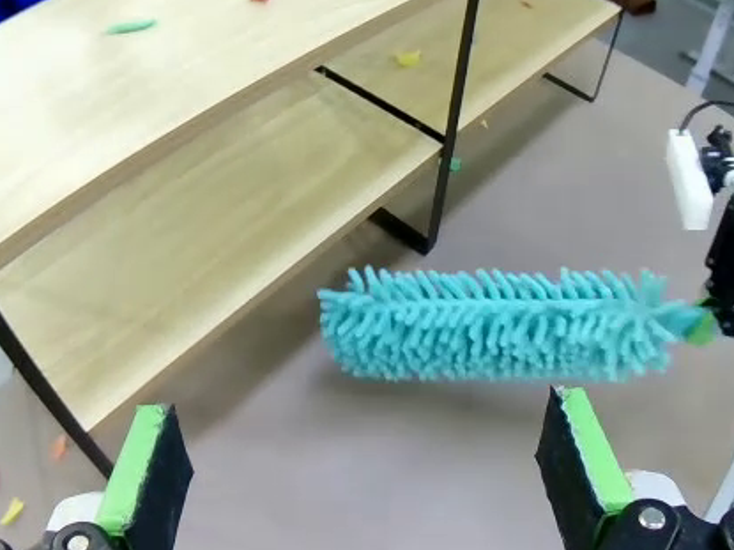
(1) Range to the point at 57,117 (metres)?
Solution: 0.317 m
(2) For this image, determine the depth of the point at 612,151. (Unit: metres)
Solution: 0.836 m
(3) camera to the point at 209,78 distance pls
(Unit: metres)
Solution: 0.340 m
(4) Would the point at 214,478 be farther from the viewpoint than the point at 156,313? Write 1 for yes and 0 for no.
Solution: 1
